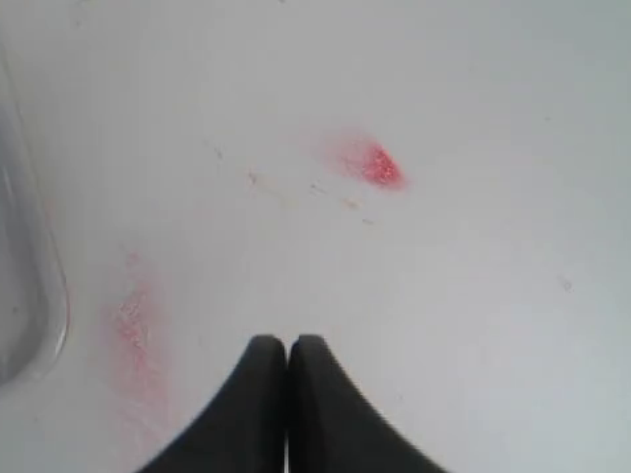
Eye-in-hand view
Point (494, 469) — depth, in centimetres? About 23.7 cm from the camera.
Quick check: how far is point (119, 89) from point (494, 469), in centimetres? About 19.0 cm.
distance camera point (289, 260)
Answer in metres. Roughly 0.234 m.
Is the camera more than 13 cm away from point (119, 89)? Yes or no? yes
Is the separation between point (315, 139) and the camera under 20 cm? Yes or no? no
